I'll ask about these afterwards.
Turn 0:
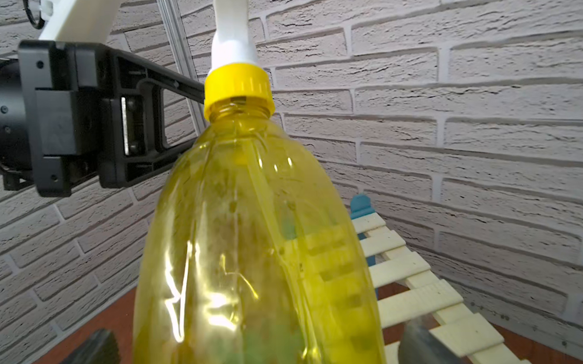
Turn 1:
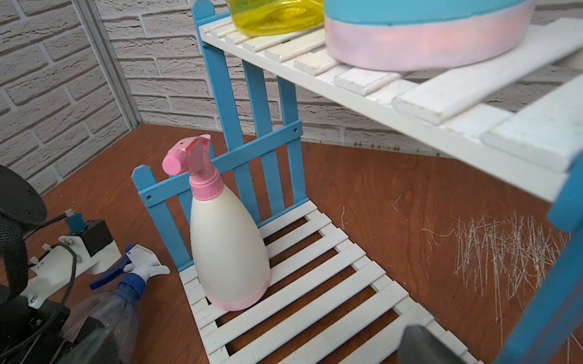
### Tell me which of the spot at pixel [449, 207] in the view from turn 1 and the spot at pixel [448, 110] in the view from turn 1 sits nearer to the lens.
the spot at pixel [448, 110] in the view from turn 1

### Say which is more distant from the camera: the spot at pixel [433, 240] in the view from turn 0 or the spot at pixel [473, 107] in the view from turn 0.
the spot at pixel [433, 240] in the view from turn 0

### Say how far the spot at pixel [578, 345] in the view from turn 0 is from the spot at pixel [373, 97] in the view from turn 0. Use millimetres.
452 millimetres

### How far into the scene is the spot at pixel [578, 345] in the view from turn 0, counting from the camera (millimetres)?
486 millimetres

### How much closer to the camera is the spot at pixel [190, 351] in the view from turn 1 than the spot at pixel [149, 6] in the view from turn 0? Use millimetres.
355 millimetres

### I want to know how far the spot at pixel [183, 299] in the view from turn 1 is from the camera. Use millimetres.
385 millimetres

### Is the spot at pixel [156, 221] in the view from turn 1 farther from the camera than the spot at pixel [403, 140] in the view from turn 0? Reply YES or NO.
NO

